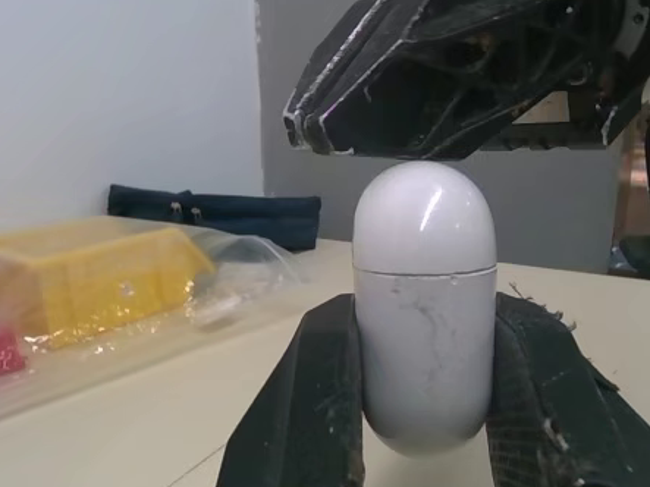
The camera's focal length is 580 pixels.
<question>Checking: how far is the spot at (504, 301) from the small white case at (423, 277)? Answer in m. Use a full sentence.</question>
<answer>The real-world distance between the spot at (504, 301) and the small white case at (423, 277) is approximately 0.015m.</answer>
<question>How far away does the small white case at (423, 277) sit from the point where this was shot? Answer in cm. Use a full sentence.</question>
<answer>The z-distance from the camera to the small white case at (423, 277) is 7.5cm.</answer>
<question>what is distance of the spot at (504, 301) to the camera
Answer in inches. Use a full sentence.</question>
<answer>In this image, the depth of the spot at (504, 301) is roughly 3.2in.</answer>
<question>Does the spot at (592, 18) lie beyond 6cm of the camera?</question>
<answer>yes</answer>
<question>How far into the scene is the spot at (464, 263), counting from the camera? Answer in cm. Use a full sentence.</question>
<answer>The spot at (464, 263) has a depth from the camera of 7.5cm.</answer>
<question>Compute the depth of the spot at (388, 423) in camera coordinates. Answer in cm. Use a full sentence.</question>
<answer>The spot at (388, 423) has a depth from the camera of 7.9cm.</answer>
